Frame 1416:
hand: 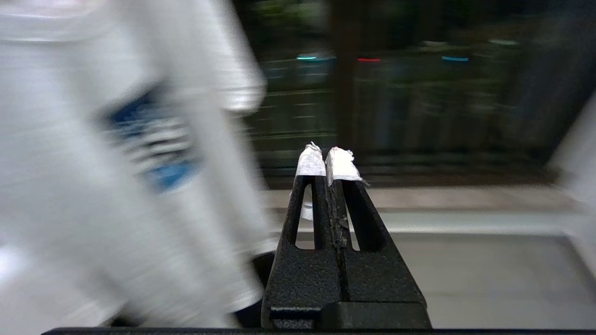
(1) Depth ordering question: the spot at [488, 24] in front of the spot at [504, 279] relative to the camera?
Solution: yes
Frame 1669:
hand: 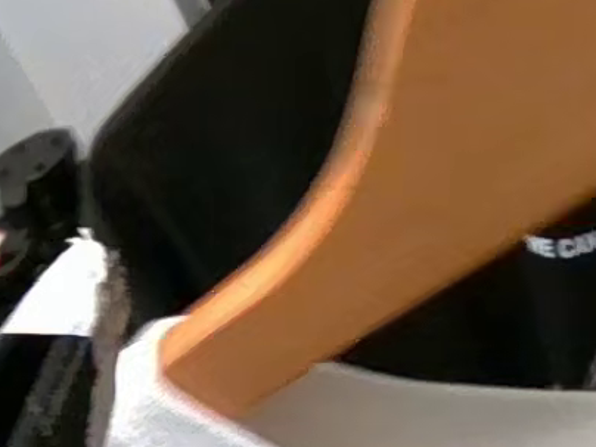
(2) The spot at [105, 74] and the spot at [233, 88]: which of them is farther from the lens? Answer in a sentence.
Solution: The spot at [105, 74] is the farther one.
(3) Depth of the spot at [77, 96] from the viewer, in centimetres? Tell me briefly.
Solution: 171.0 cm.
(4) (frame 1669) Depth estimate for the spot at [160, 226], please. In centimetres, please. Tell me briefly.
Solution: About 34.8 cm from the camera.
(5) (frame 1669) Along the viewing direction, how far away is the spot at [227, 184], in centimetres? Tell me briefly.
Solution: Roughly 34.1 cm from the viewpoint.
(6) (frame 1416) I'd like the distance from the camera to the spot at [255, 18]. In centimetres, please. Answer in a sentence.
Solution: Its depth is about 81.7 cm.
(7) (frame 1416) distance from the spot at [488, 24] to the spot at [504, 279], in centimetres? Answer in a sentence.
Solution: My estimate is 91.8 cm.
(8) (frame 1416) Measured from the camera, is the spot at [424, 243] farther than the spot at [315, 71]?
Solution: yes
